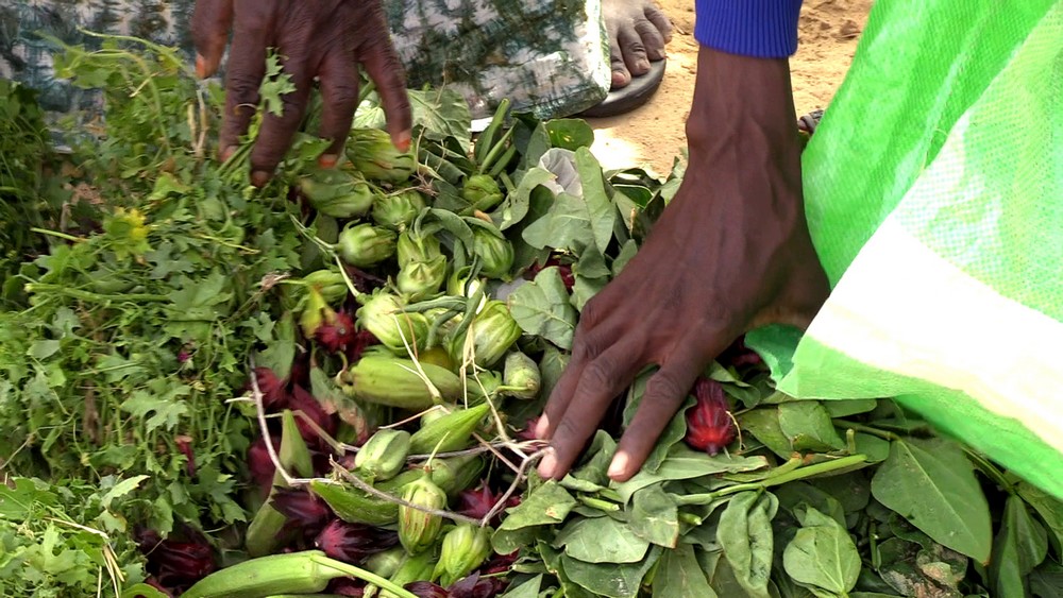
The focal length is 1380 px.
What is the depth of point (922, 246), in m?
0.68
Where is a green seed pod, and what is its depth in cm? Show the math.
Location: (449, 430)
Endpoints: (409, 450), (490, 409)
Size in pixels = √((490 − 409)² + (450 − 409)²) = 91 px
Actual size ≈ 5.5 cm
Distance = focal length × actual size ÷ size in pixels = 1380 × 5.5 ÷ 91 = 83.4 cm
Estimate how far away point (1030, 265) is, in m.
0.69
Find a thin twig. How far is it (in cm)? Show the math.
Location: (395, 498)
Endpoints: (328, 461), (478, 524)
Size in pixels = √((478 − 328)² + (524 − 461)²) = 163 px
Actual size ≈ 9.4 cm
Distance = focal length × actual size ÷ size in pixels = 1380 × 9.4 ÷ 163 = 79.6 cm
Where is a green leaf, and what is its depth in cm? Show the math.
Location: (937, 494)
Endpoints: (891, 448), (991, 548)
Size in pixels = √((991 − 891)² + (548 − 448)²) = 141 px
Actual size ≈ 8.0 cm
Distance = focal length × actual size ÷ size in pixels = 1380 × 8.0 ÷ 141 = 78.3 cm
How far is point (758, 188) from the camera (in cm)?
82.0
